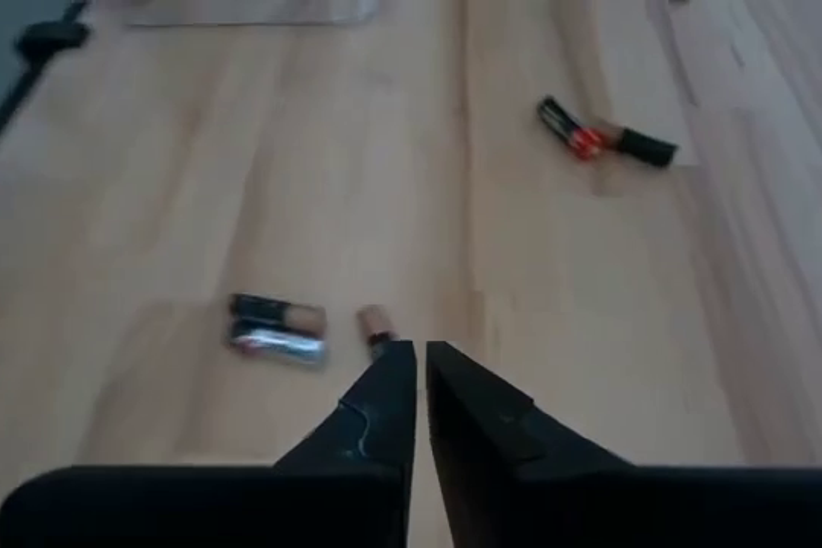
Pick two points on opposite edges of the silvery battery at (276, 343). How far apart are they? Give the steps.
Physical size ≈ 4.9 cm
Edges: (229, 332), (325, 356)
Size in pixels = √((325 − 229)² + (356 − 332)²) = 99 px
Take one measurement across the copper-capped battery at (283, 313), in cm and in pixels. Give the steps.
Physical size ≈ 5.1 cm
Edges: (229, 300), (325, 324)
Size in pixels = √((325 − 229)² + (324 − 300)²) = 99 px
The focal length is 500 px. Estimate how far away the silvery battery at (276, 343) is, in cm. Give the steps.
Depth = focal length × physical size ÷ size in pixels = 500 × 4.9 ÷ 99 = 24.7 cm
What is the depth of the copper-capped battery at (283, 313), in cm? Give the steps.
Depth = focal length × physical size ÷ size in pixels = 500 × 5.1 ÷ 99 = 25.8 cm
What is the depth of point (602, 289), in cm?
25.3
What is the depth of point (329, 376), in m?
0.240
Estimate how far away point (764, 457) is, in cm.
20.6
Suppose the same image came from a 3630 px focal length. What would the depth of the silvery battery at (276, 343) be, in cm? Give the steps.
Depth = focal length × physical size ÷ size in pixels = 3630 × 4.9 ÷ 99 = 179.7 cm
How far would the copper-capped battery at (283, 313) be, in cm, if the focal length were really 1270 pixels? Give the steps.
Depth = focal length × physical size ÷ size in pixels = 1270 × 5.1 ÷ 99 = 65.4 cm
